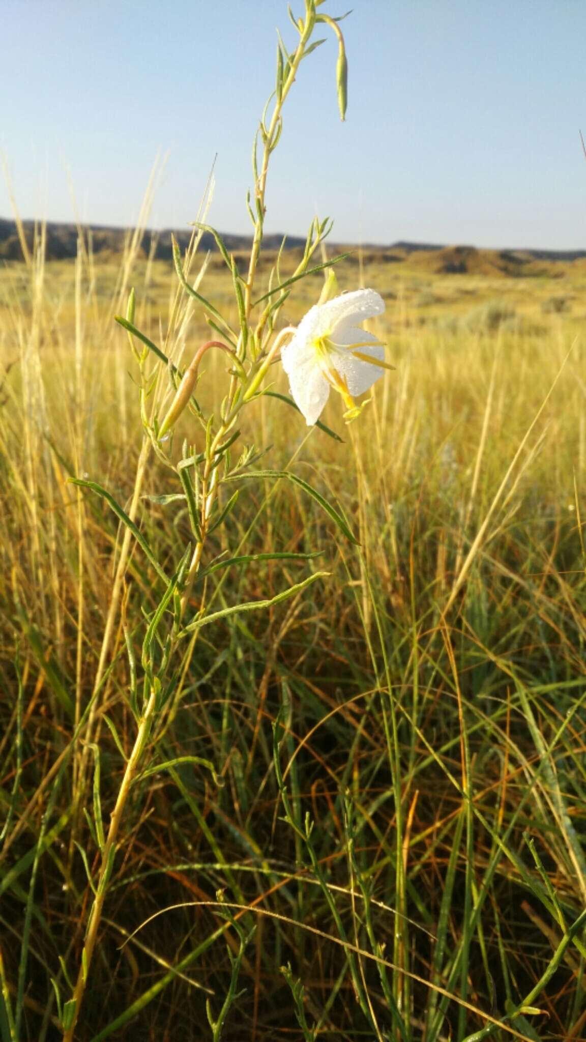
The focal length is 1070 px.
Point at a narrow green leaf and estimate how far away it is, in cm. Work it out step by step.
Position in the image: (254, 603)
Endpoints: (179, 634), (329, 573)
Size in the image = √((329 - 179)² + (634 - 573)²) = 162 px
True size ≈ 4.5 cm
Distance from the camera = focal length × true size / size in the image = 1070 × 4.5 / 162 = 29.7 cm
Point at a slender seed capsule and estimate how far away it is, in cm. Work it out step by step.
Position in the image: (179, 400)
Endpoints: (159, 439), (195, 369)
Size in the image = √((195 - 159)² + (439 - 369)²) = 79 px
True size ≈ 2.1 cm
Distance from the camera = focal length × true size / size in the image = 1070 × 2.1 / 79 = 28.4 cm
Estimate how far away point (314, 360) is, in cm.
29.9
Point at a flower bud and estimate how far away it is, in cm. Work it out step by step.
Position in the image: (342, 78)
Endpoints: (341, 33), (343, 119)
Size in the image = √((343 - 341)² + (119 - 33)²) = 86 px
True size ≈ 2.3 cm
Distance from the camera = focal length × true size / size in the image = 1070 × 2.3 / 86 = 28.6 cm
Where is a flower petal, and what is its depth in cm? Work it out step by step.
Position in the image: (304, 378)
Endpoints: (293, 337), (315, 421)
Size in the image = √((315 - 293)² + (421 - 337)²) = 87 px
True size ≈ 2.4 cm
Distance from the camera = focal length × true size / size in the image = 1070 × 2.4 / 87 = 29.5 cm
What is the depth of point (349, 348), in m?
0.32
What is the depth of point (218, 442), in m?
0.30
